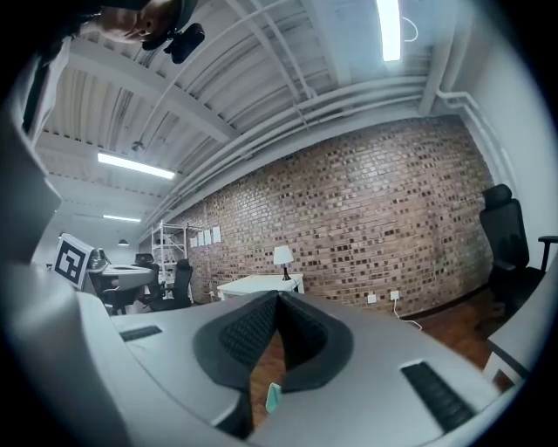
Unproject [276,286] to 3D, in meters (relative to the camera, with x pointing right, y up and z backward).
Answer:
(0.004, -0.598, -1.156)

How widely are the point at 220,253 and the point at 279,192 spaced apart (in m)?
1.464

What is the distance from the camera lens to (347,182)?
1.353 meters

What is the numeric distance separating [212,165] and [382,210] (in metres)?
2.698

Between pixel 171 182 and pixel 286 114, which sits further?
pixel 171 182

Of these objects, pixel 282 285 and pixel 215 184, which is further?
pixel 215 184

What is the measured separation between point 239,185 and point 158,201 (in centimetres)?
313.6

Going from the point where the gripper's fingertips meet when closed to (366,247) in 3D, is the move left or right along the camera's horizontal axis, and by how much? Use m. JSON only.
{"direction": "right", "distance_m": 0.944}

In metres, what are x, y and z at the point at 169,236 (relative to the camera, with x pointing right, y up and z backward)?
(-2.723, -0.347, -2.816)

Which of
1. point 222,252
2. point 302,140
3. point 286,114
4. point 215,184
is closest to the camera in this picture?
point 286,114

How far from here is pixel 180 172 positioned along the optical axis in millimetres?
2393

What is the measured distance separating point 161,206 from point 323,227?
4186 mm

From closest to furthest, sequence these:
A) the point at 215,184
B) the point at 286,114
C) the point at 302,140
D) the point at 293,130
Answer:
the point at 286,114 < the point at 293,130 < the point at 302,140 < the point at 215,184

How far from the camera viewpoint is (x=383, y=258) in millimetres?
1105

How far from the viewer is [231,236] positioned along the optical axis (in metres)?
2.080

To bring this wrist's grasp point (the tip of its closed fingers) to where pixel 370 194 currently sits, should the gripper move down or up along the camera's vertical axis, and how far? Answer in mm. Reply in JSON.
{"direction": "up", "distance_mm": 357}

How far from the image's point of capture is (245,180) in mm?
2070

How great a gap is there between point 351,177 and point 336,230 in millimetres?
625

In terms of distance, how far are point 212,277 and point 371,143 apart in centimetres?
322.1

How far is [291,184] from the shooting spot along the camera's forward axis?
167.8 cm

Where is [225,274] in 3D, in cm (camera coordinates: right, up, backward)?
(-86.7, -88.5, -207.5)

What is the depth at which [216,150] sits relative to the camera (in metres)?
2.070

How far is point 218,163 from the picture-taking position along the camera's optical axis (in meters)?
1.890

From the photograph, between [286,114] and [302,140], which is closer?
[286,114]

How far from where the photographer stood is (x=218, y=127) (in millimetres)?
1387

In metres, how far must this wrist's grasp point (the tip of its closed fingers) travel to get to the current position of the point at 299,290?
1.484

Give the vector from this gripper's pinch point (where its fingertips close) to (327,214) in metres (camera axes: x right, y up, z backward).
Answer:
(0.585, 0.146, -1.326)
